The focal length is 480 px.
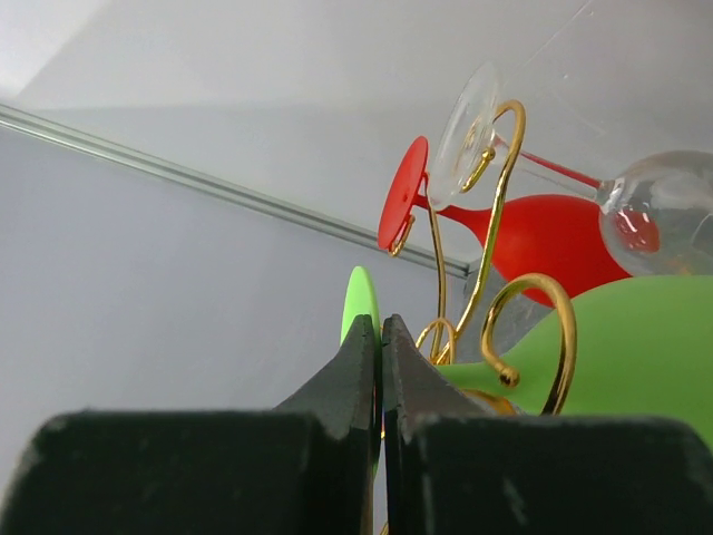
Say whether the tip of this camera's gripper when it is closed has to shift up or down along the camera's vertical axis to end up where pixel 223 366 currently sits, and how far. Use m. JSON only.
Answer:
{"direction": "down", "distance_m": 0.167}

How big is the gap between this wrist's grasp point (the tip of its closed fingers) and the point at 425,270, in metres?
0.912

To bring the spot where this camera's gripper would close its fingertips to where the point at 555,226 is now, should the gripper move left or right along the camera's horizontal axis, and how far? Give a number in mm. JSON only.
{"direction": "right", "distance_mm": 120}

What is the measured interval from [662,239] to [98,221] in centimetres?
92.0

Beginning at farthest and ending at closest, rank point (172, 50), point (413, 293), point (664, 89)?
1. point (413, 293)
2. point (172, 50)
3. point (664, 89)

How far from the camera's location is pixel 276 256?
3.185 ft

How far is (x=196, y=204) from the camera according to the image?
3.110 feet

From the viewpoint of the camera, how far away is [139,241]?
91.2cm

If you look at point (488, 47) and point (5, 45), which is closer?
point (488, 47)

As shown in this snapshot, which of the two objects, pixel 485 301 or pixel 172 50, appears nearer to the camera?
pixel 172 50

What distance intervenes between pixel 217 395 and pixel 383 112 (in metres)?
0.604

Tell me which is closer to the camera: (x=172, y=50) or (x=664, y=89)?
(x=664, y=89)

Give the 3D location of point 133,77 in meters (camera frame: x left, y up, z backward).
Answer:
(0.300, 0.256, -0.664)

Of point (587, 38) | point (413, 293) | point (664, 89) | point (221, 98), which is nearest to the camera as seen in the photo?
point (587, 38)

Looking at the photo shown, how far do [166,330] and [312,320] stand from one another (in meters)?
0.268

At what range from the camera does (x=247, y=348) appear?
92.9cm

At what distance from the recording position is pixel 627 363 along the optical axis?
130 millimetres

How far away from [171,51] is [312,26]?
208mm

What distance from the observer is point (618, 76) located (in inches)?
16.64

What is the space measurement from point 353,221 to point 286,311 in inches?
8.74

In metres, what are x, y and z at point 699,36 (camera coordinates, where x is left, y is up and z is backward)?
(-0.270, 0.182, -0.360)

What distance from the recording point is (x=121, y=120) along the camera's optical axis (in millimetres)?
805

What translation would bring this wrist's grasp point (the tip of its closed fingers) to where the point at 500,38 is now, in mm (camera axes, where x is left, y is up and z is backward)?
(-122, 223, -274)

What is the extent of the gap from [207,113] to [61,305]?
44.4 centimetres

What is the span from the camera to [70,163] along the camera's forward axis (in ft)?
2.962

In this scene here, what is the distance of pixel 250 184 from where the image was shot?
0.930 meters

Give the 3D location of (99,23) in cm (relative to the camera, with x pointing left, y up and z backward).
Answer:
(29.6, 28.1, -57.2)
